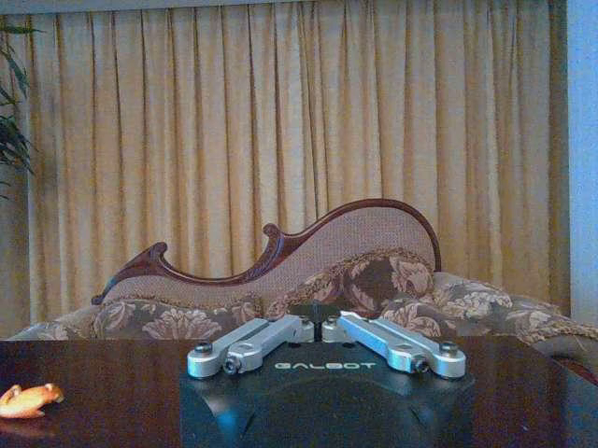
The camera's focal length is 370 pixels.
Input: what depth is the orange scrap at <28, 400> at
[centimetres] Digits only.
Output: 38.4
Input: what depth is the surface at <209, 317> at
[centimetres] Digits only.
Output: 157.5
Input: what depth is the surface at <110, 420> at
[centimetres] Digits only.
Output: 37.4
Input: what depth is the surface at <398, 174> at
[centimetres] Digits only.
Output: 232.2
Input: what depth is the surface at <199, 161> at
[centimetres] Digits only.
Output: 234.0
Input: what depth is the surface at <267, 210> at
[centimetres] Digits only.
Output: 230.0
